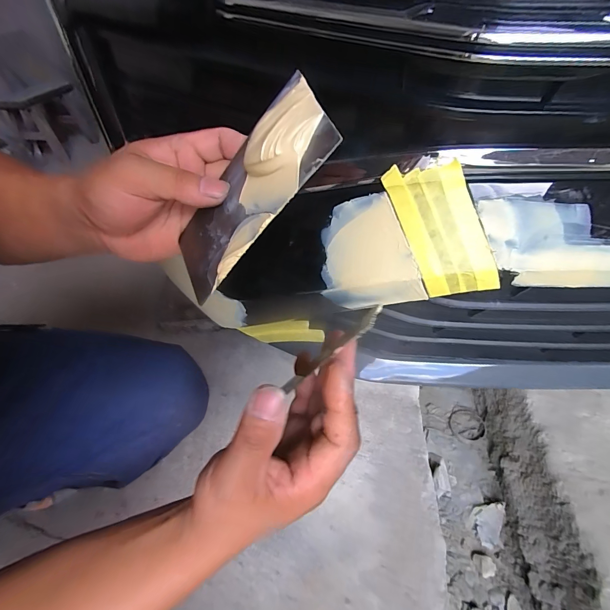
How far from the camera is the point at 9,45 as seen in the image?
57.91 inches

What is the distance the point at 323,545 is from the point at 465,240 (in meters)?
0.53

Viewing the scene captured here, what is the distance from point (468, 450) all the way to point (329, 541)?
1.458ft

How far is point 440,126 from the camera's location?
210 mm

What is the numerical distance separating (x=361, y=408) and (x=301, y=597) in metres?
0.33

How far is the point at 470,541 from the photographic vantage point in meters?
0.69

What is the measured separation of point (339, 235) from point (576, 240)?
0.17m

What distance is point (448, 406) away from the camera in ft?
2.91

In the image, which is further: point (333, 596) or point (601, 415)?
point (601, 415)

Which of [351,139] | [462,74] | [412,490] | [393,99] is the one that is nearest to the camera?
[462,74]

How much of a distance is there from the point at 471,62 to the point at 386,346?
26.2 centimetres

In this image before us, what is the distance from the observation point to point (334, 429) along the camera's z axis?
0.18 metres

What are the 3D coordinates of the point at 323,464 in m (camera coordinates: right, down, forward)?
(0.010, 0.087, 0.181)

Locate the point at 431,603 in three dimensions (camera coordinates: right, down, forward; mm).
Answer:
(184, 435, 484)

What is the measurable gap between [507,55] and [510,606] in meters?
0.87

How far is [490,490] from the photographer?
74.4 cm

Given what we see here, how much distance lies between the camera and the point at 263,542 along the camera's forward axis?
536 millimetres

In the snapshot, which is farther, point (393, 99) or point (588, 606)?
point (588, 606)

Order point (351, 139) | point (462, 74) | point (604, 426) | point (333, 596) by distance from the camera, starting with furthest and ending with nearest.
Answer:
point (604, 426)
point (333, 596)
point (351, 139)
point (462, 74)

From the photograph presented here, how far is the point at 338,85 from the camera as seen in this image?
0.713 ft

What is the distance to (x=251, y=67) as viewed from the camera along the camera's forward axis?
23.8cm

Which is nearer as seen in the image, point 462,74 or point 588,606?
point 462,74

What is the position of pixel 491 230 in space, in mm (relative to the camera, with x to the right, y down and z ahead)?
(131, -52, 232)
